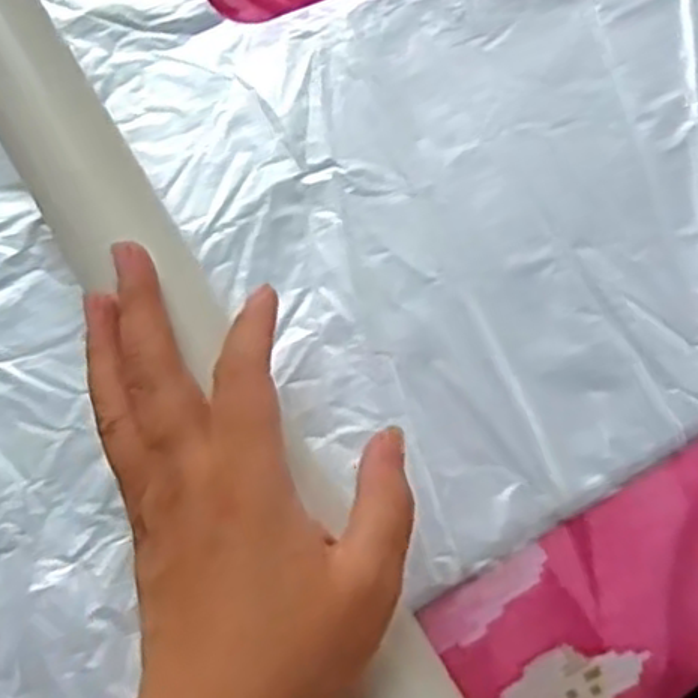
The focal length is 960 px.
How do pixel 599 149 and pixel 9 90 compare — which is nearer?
pixel 9 90

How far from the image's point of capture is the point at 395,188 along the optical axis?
0.362 metres

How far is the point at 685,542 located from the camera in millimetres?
344

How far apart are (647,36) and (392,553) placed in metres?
0.225

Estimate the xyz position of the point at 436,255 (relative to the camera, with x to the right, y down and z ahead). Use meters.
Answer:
(0.032, -0.035, 0.357)

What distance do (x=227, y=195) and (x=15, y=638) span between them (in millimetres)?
173

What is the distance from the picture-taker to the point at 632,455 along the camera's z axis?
1.138ft

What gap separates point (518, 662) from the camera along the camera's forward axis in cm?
34.2

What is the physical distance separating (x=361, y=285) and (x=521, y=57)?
112 millimetres

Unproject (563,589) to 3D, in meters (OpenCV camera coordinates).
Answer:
(0.075, 0.083, 0.345)

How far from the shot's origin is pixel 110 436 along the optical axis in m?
0.306

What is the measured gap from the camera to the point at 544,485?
345mm

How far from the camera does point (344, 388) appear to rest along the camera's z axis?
353 mm

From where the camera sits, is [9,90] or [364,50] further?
[364,50]

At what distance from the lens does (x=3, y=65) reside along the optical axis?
33.3 cm

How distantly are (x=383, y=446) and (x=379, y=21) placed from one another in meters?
0.173

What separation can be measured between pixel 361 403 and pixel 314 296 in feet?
0.141

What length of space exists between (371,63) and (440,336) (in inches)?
4.36

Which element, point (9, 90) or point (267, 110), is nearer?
point (9, 90)

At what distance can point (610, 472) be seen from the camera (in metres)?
0.348

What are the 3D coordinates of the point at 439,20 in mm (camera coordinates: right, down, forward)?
(35, -130, 372)
